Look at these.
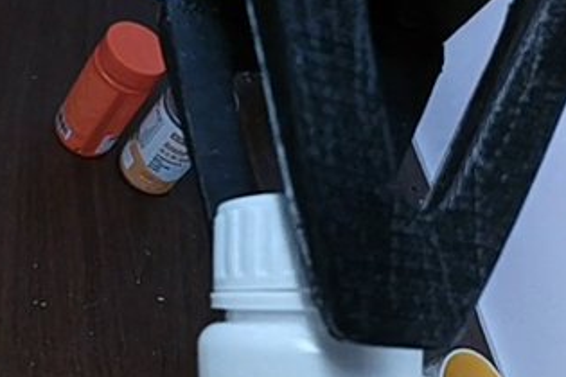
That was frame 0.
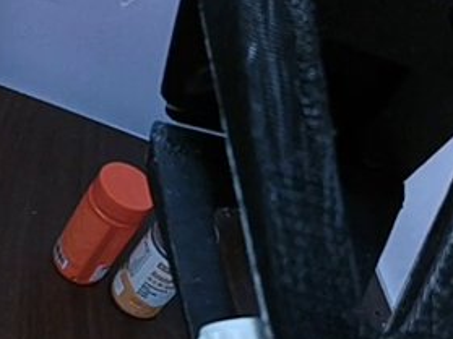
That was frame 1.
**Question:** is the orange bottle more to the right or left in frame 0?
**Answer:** left

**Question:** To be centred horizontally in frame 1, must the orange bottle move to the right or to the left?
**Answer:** right

